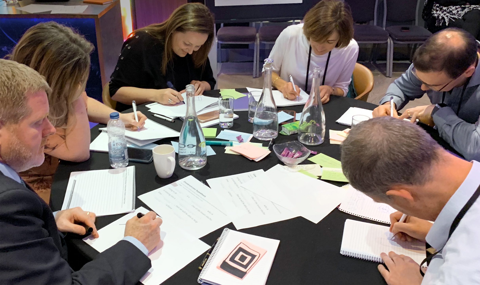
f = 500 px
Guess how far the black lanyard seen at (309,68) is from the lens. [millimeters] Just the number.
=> 2293
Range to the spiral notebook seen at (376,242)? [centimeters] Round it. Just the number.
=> 126
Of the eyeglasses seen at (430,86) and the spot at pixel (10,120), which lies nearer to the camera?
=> spot at pixel (10,120)
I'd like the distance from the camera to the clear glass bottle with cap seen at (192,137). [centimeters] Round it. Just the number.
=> 155
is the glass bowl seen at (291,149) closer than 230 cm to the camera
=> yes
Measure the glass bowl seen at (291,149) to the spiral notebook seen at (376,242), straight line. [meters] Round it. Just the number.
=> 0.47
